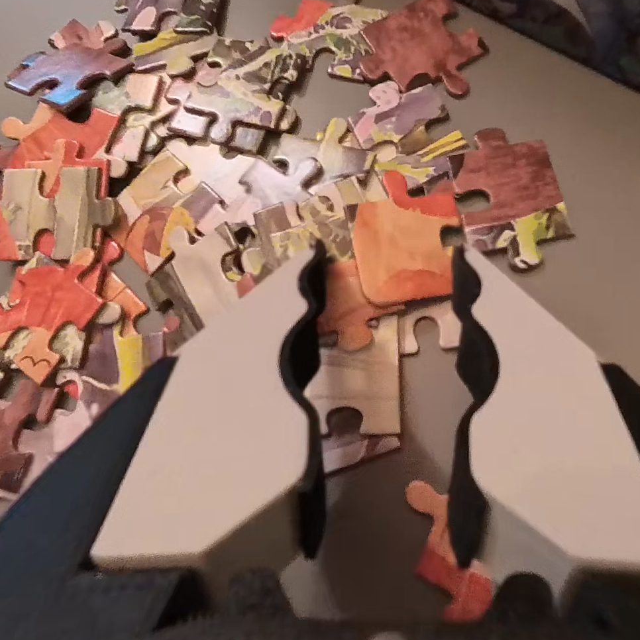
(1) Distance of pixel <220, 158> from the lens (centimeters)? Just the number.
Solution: 18.6
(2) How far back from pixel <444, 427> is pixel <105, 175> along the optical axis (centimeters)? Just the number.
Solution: 4.2
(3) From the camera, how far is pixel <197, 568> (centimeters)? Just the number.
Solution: 6.6
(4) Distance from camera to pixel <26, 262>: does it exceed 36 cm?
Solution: No.
